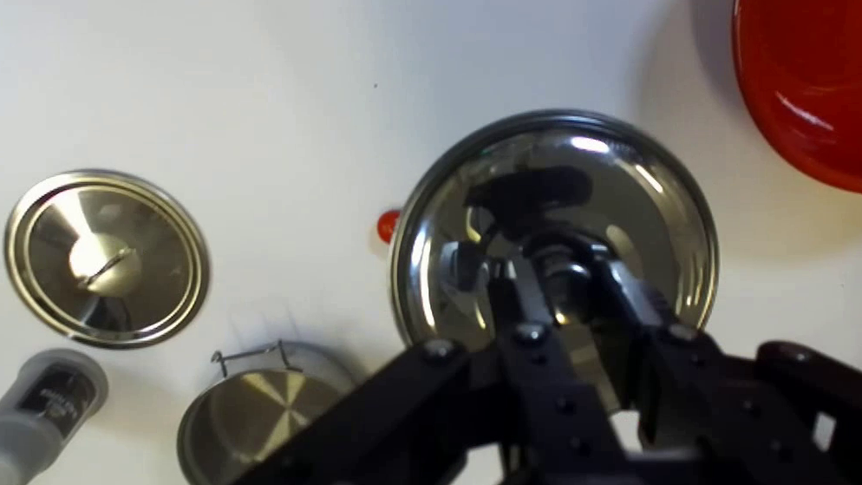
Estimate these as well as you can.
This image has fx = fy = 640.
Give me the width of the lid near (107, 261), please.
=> I'd put it at 97 mm.
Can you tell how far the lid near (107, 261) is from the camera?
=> Close to 322 mm.
